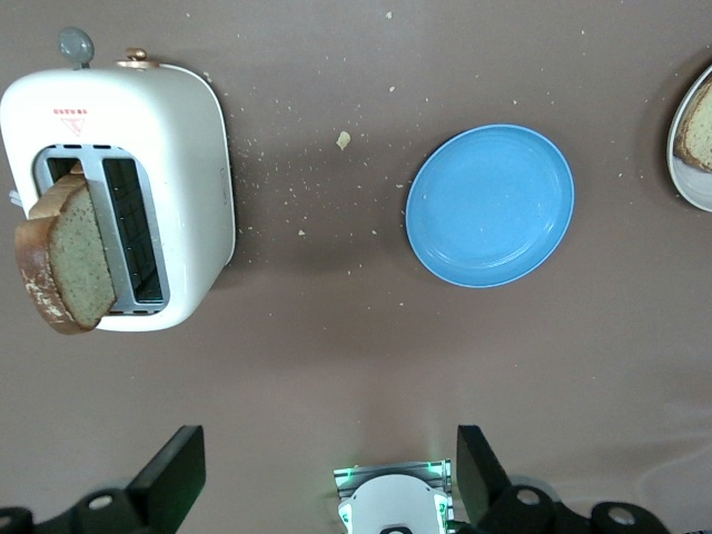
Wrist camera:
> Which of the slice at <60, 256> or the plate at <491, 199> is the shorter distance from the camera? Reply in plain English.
Closer: the slice
